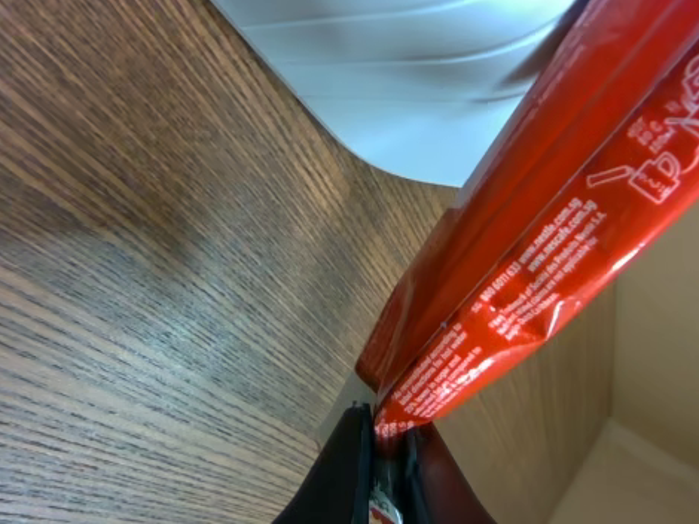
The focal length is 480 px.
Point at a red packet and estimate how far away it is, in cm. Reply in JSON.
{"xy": [681, 69], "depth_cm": 5.5}
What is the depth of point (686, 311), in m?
0.393
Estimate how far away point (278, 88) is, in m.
0.113
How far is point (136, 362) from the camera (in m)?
0.112
